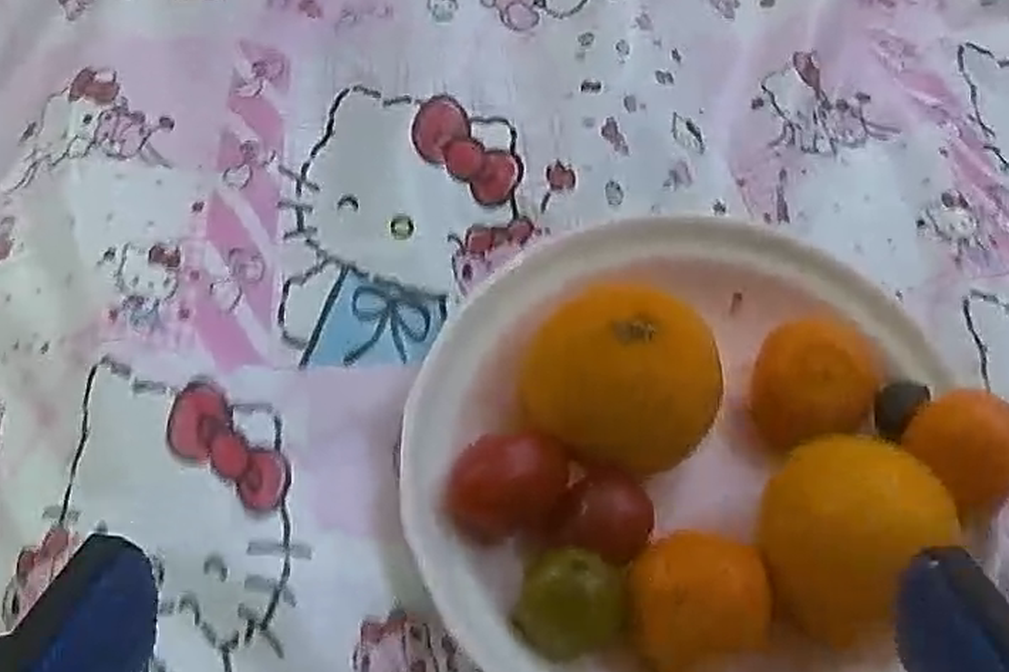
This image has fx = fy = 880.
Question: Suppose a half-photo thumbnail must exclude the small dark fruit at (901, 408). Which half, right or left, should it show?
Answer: left

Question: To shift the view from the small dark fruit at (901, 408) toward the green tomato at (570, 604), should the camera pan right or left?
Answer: left

